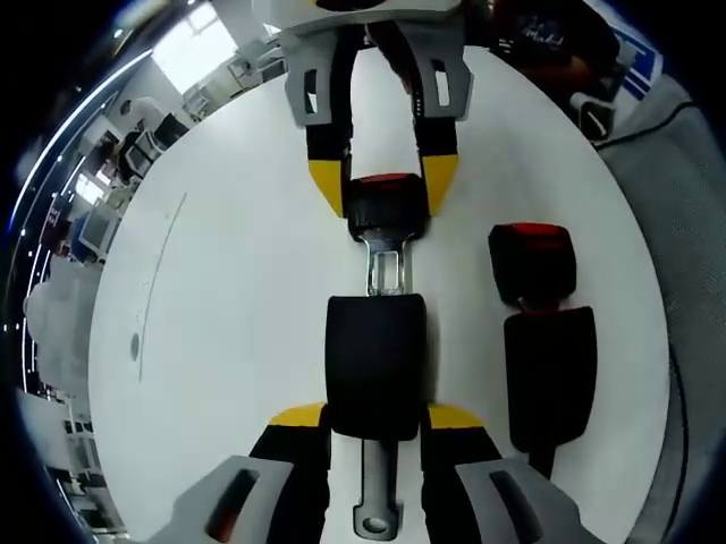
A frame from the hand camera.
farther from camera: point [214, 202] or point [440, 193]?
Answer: Point [214, 202].
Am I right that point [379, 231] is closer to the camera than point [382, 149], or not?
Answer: Yes.
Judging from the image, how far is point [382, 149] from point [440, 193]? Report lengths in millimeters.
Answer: 100 mm.
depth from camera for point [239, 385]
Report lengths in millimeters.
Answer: 154 mm.
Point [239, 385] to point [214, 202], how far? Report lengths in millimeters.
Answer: 218 mm.
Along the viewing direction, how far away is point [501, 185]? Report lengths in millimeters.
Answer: 161 mm.
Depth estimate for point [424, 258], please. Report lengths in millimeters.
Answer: 155 mm.
